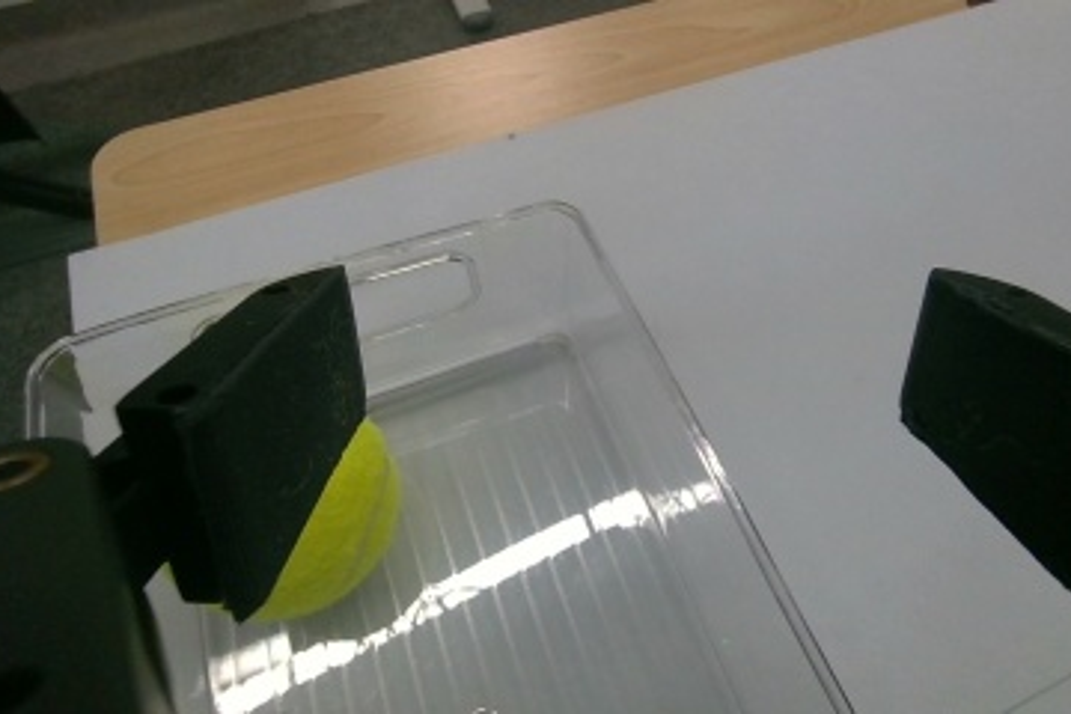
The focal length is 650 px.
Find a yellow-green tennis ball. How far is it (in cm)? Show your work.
Location: (343, 539)
Edges: (303, 615), (389, 455)
Size in pixels = √((389 − 303)² + (615 − 455)²) = 182 px
Real size ≈ 5.1 cm
Depth = focal length × real size / size in pixels = 650 × 5.1 / 182 = 18.2 cm
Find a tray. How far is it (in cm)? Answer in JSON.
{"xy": [572, 590], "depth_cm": 21.4}
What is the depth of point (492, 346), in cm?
25.9
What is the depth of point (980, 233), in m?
0.30
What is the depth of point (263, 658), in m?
0.20
